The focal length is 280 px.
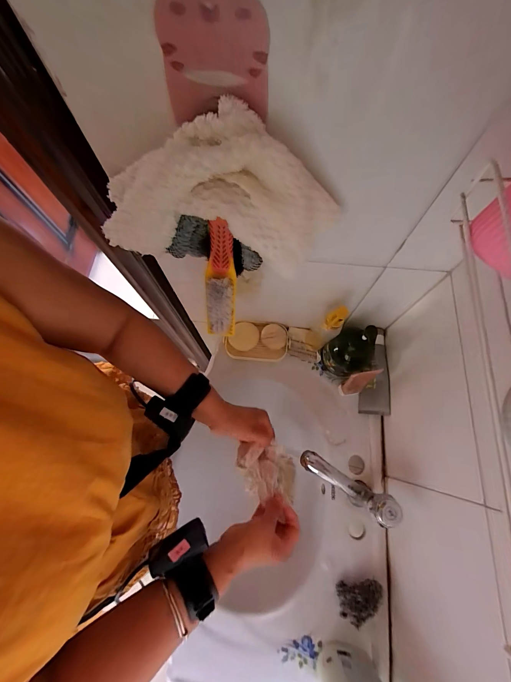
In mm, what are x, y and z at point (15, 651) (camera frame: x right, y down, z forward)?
(-153, 199, 177)

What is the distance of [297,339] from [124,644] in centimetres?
50.1

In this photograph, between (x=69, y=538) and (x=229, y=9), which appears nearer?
(x=229, y=9)

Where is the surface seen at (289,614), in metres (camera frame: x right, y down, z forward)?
(0.057, 0.451, 0.455)

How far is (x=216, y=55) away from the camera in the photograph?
7.28 inches

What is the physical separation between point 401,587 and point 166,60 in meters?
0.688

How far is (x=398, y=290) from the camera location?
0.422 meters

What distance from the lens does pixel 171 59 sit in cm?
19.2

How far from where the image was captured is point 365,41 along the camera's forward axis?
0.185 meters

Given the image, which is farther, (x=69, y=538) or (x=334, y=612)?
(x=334, y=612)

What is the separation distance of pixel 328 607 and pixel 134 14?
718 millimetres

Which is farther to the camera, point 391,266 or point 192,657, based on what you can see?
point 192,657

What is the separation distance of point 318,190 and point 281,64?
3.48 inches

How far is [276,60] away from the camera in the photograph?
0.196m

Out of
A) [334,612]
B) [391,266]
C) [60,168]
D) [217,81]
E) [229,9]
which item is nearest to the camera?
[229,9]

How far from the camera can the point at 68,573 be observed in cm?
21.0

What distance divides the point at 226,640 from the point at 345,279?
1.987 feet

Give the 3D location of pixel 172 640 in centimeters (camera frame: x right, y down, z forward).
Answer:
(-8.8, 31.8, 29.4)

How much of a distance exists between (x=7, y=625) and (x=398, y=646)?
0.508 m

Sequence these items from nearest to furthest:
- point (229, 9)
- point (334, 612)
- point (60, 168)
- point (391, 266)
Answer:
point (229, 9)
point (60, 168)
point (391, 266)
point (334, 612)

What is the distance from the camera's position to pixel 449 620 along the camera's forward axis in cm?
37.9

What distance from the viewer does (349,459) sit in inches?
20.61

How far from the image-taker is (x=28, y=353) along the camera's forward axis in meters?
0.212
